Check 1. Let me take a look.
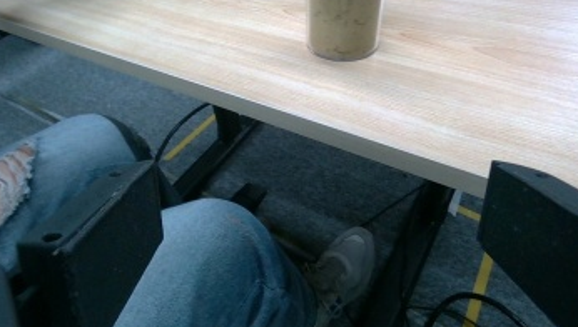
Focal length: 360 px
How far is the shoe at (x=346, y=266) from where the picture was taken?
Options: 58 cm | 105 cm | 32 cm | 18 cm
58 cm

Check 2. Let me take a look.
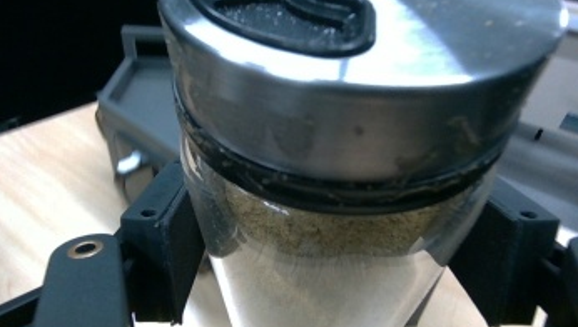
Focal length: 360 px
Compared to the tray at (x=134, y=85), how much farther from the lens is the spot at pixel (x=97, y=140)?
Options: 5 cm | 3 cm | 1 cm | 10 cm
10 cm

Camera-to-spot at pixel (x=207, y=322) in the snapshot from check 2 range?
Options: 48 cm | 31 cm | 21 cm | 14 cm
31 cm

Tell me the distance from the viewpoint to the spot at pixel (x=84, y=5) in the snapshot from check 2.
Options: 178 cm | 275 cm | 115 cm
115 cm

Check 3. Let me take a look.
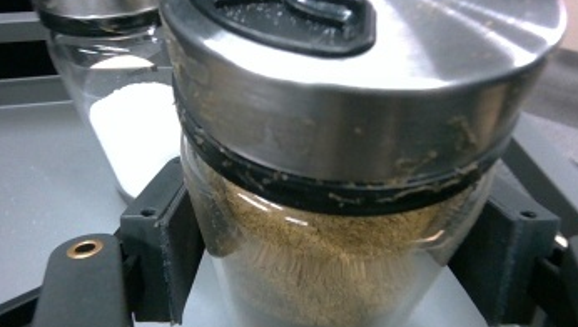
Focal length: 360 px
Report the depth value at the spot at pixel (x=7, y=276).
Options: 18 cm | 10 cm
18 cm

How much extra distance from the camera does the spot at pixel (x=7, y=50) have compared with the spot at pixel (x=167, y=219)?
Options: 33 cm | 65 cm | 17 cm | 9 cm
17 cm

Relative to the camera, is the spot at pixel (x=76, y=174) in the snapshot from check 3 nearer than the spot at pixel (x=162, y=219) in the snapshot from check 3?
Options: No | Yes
No

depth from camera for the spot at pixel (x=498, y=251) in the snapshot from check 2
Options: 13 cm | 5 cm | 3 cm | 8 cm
8 cm

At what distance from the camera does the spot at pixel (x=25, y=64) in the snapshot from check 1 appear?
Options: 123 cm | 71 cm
123 cm

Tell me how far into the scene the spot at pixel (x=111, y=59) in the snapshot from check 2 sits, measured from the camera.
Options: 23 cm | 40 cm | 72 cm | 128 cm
128 cm

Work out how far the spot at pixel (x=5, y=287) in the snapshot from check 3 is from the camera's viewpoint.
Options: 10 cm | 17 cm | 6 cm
17 cm

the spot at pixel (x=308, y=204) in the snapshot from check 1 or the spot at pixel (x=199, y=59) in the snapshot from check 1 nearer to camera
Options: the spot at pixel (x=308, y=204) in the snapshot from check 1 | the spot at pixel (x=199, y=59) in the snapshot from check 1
the spot at pixel (x=199, y=59) in the snapshot from check 1

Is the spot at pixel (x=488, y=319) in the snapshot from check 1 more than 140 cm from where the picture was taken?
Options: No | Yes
No

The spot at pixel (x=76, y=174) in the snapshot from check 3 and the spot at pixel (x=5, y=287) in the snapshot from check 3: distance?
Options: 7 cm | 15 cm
7 cm

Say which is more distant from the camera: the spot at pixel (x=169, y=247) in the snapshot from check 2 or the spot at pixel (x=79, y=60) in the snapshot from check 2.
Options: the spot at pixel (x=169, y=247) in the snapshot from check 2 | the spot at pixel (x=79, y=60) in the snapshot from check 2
the spot at pixel (x=79, y=60) in the snapshot from check 2

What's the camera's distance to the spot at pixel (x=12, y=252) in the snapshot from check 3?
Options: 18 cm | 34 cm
18 cm

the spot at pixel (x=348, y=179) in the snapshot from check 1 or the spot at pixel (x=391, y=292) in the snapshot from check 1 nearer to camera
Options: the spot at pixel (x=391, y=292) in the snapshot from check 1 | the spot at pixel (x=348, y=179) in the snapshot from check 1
the spot at pixel (x=391, y=292) in the snapshot from check 1

